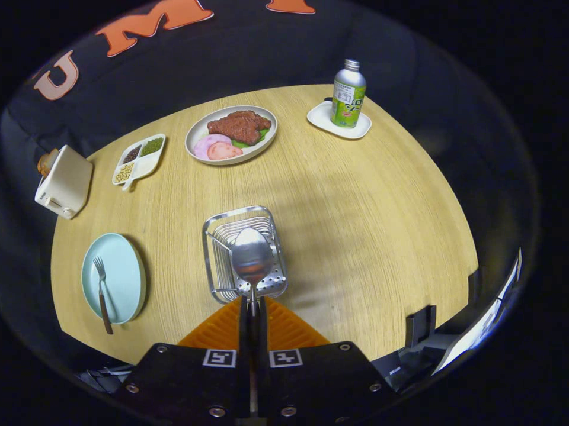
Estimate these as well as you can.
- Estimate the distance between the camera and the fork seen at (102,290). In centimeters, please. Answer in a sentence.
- I'd estimate 23.0 cm.
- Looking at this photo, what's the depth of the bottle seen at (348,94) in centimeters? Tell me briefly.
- About 29.2 cm from the camera.
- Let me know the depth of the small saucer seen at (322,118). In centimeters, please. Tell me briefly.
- Somewhere near 40.6 cm.
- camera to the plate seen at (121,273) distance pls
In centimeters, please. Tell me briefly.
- Estimated at 25.3 cm.
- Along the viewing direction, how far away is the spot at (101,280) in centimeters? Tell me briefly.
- Roughly 23.8 cm.
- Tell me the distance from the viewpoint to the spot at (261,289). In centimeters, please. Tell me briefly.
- Depth: 24.6 cm.
